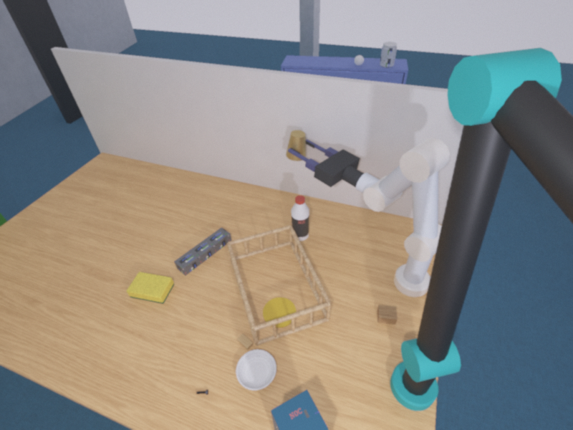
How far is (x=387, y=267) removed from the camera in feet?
3.383

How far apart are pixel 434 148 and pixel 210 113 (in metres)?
0.779

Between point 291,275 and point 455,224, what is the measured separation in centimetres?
61.3

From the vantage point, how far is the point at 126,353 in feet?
2.834

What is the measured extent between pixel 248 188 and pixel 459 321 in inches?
46.02

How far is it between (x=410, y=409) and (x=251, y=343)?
38.8 cm

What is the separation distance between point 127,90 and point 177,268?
2.333 feet

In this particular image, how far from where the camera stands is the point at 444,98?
891 mm

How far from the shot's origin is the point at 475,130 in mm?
404

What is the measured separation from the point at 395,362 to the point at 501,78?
686 millimetres

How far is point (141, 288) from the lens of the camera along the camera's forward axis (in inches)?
38.13

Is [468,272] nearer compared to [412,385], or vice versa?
[468,272]

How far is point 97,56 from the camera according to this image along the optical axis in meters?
1.213

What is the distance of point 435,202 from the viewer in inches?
30.75

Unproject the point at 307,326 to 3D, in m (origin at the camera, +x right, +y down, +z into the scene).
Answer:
(0.055, 0.290, 0.887)

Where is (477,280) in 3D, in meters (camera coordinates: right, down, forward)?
(0.990, 0.340, 1.769)

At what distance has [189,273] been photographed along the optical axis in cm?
104.2

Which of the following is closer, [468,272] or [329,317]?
[468,272]

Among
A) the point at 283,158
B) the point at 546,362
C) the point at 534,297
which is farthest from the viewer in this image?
the point at 534,297

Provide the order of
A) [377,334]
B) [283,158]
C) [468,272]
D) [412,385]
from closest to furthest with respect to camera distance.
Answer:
1. [468,272]
2. [412,385]
3. [377,334]
4. [283,158]

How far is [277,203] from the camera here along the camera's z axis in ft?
4.153

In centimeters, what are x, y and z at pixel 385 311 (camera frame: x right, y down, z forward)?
(26.0, 25.3, 89.5)
